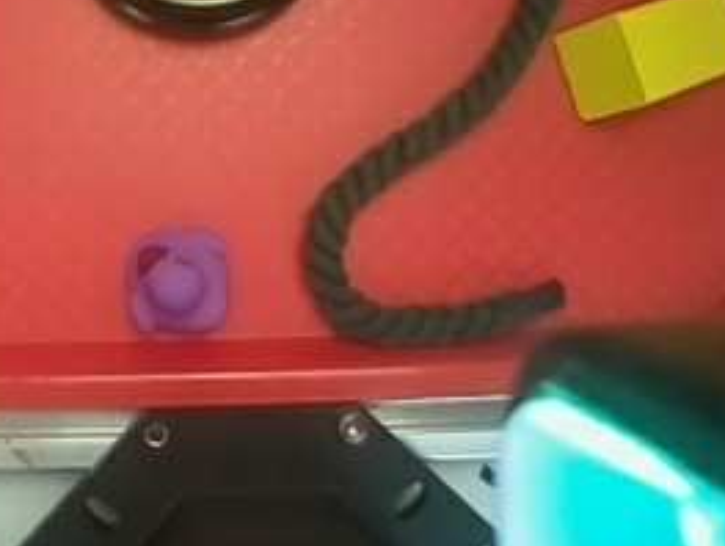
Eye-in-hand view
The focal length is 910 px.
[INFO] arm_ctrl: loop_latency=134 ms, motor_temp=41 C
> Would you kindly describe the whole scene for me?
A camera looks down on a red textured surface where a dark twisted rope curves between a small purple object and a yellow block. A round item with a dark rim is partly visible at the top. Along the bottom are a raised red edge, a metal rail, a black bracket and a blurry, glowing teal part close to the camera.
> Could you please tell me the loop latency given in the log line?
The loop latency is 134 ms.
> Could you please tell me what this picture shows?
It shows a red textured surface with a raised edge, holding a dark twisted rope, a small purple object, a yellow block and part of a round dark-rimmed item.
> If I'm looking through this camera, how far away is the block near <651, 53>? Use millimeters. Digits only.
312
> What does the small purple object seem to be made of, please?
Plastic or rubber, it seems
